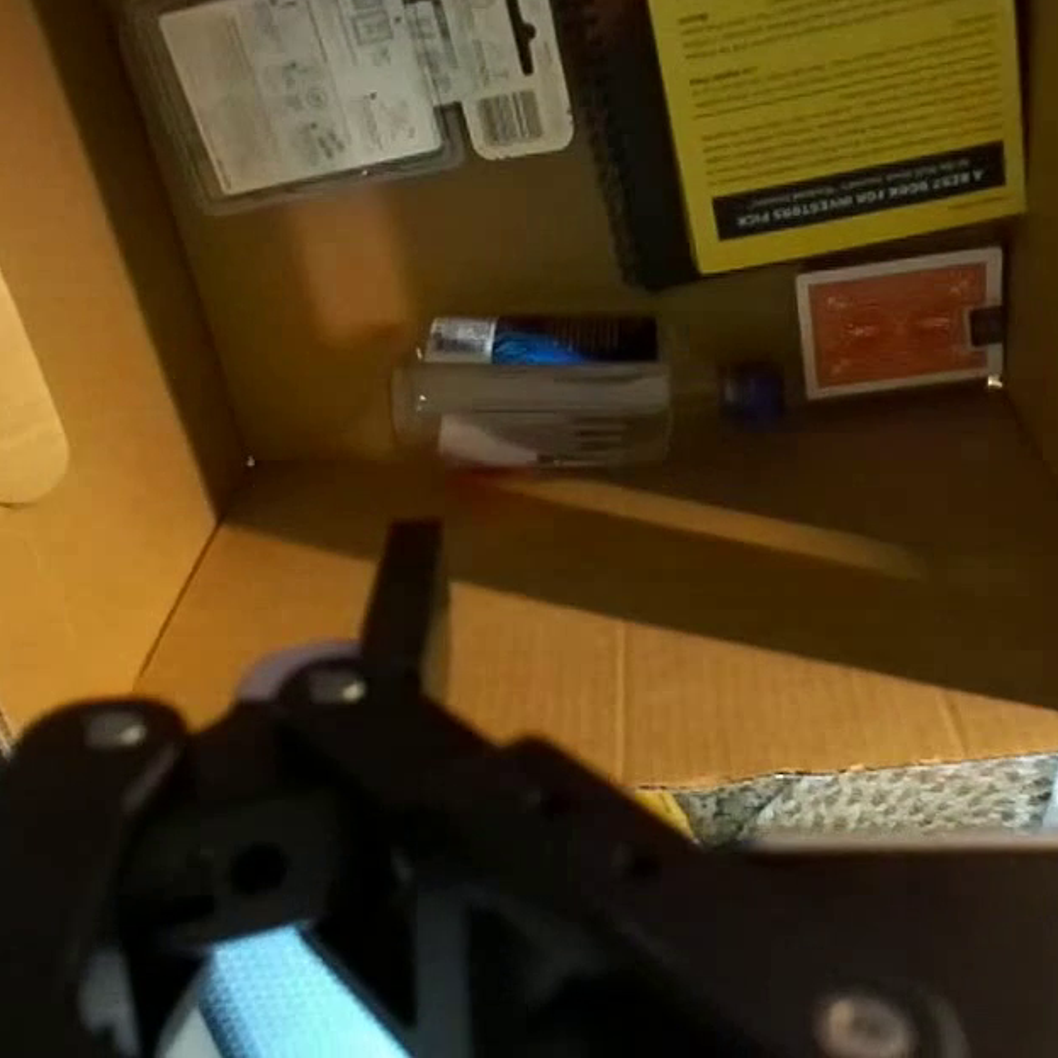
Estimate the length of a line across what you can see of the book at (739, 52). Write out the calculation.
Actual span ≈ 17.5 cm
Endpoints: (574, 63), (1013, 35)
Apparent span = √((1013 - 574)² + (63 - 35)²) = 440 px
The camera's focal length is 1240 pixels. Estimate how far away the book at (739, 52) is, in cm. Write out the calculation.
Depth = focal length × actual span / apparent span = 1240 × 17.5 / 440 = 49.3 cm
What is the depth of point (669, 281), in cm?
56.6
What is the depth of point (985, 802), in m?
0.596
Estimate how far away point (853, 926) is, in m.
0.088
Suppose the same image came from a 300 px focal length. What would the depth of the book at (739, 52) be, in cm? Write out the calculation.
Depth = focal length × actual span / apparent span = 300 × 17.5 / 440 = 11.9 cm
